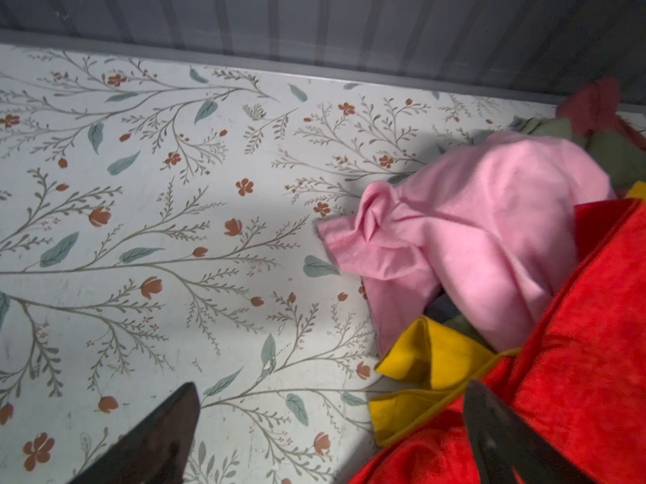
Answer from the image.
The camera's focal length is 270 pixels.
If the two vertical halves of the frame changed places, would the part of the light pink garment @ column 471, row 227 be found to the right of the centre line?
no
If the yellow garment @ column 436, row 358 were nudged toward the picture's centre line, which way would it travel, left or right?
left
